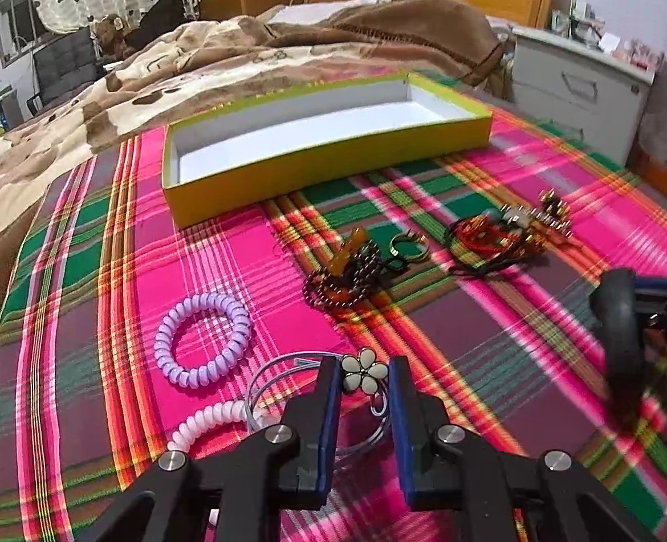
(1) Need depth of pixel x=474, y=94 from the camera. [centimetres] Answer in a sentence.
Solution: Pixel x=474, y=94 is at a depth of 41.2 cm.
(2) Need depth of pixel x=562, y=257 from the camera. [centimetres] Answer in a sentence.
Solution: Pixel x=562, y=257 is at a depth of 18.8 cm.
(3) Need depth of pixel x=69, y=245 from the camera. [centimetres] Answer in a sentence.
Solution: Pixel x=69, y=245 is at a depth of 23.6 cm.
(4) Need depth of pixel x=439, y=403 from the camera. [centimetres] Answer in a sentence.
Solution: Pixel x=439, y=403 is at a depth of 8.6 cm.
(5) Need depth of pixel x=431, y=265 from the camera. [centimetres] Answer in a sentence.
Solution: Pixel x=431, y=265 is at a depth of 19.1 cm.
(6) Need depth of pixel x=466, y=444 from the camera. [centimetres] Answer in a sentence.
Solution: Pixel x=466, y=444 is at a depth of 6.6 cm.
